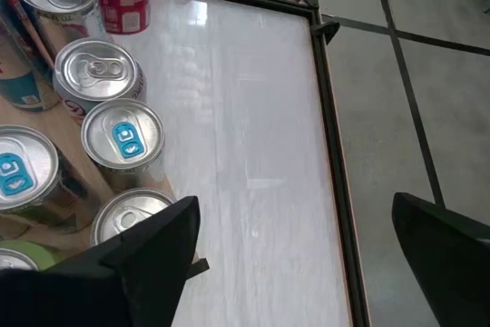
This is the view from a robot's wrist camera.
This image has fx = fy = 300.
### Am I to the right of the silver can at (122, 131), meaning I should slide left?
Yes.

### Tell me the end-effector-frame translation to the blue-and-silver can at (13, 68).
Left by 21.8cm; up by 4.4cm; forward by 15.4cm.

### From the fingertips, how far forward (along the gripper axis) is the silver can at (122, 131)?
9.6cm.

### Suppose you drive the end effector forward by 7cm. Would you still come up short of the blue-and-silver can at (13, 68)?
Yes.

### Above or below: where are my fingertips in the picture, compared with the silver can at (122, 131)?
Below.

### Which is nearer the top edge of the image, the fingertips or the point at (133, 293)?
The fingertips.

